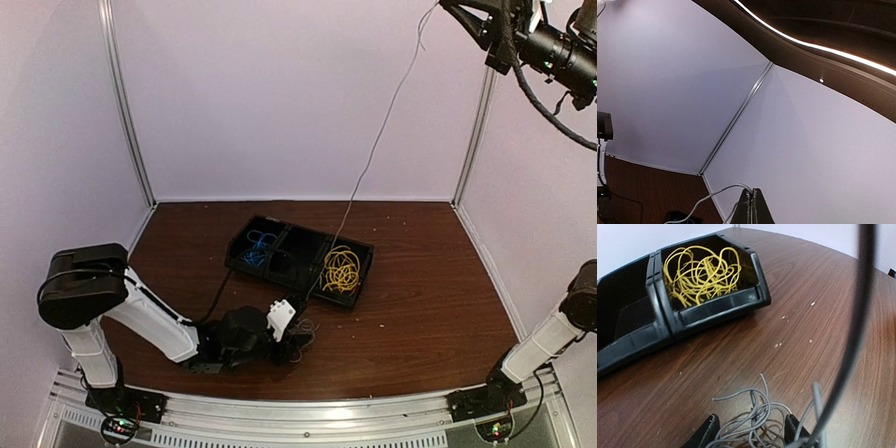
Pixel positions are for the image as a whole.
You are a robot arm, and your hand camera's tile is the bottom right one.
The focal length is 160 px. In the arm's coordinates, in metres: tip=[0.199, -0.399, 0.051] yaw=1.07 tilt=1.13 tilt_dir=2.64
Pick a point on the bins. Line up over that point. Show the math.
Bins: pixel (714, 308)
Where the gripper would land: (751, 429)
Gap right in the picture ≈ -0.040 m
Gap up in the picture ≈ 0.112 m
Picture right, in the arm's axes = (cos(yaw), sin(yaw)) = (cos(1.07), sin(1.07)) = (0.480, 0.877)
Picture up, in the arm's axes = (-sin(yaw), cos(yaw)) = (-0.877, 0.480)
Move = gap right * picture right + gap up * picture up = -0.040 * (0.480, 0.877) + 0.112 * (-0.877, 0.480) = (-0.117, 0.019) m
Goal = tip + move = (0.199, -0.399) + (-0.117, 0.019) = (0.082, -0.380) m
Length of the move = sqrt((-0.117)^2 + 0.019^2) = 0.119 m
Lined up already (within 0.02 m)? 0.119 >= 0.02, so no
